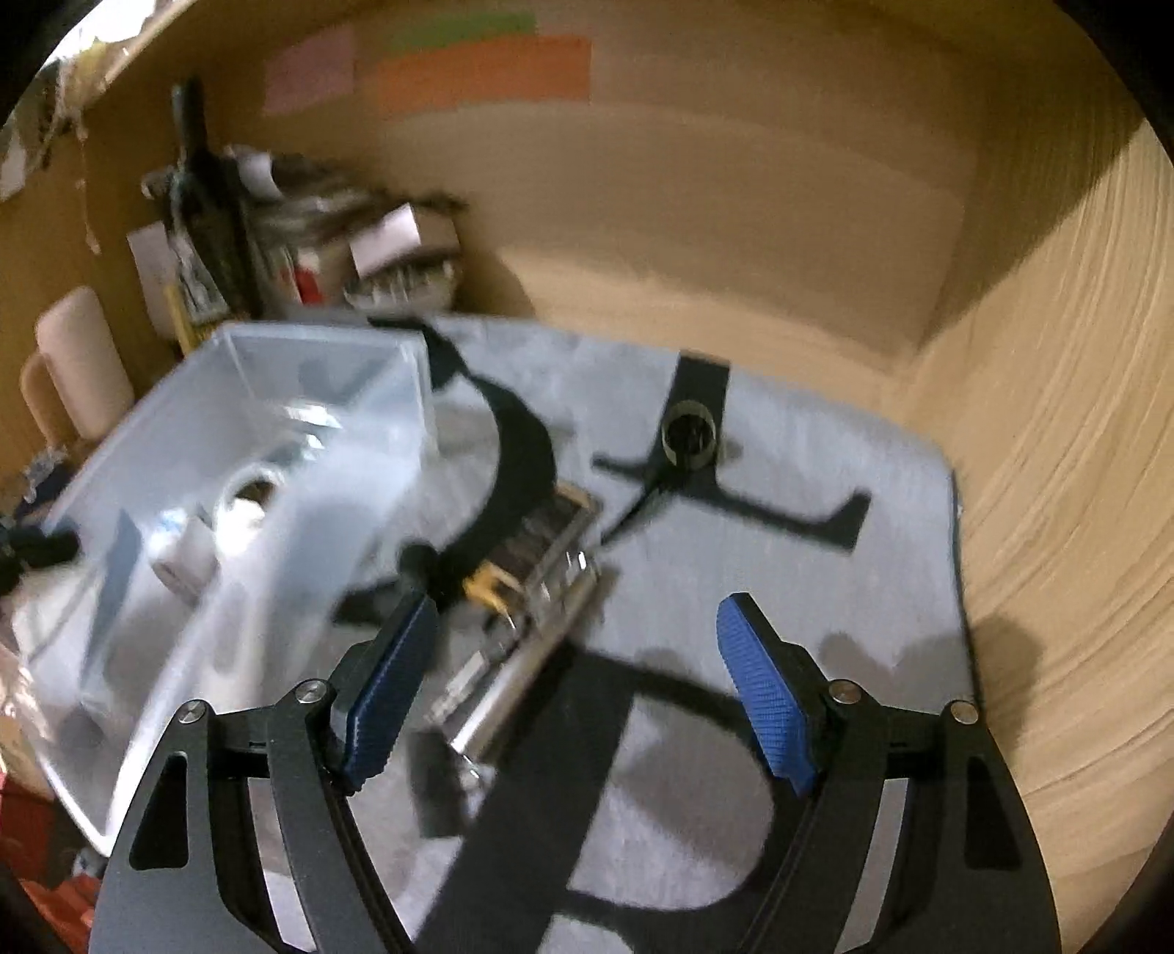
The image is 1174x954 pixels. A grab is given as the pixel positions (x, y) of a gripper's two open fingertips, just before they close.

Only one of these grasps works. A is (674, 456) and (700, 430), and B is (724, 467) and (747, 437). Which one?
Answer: A

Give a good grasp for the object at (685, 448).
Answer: [[643, 426], [734, 457]]

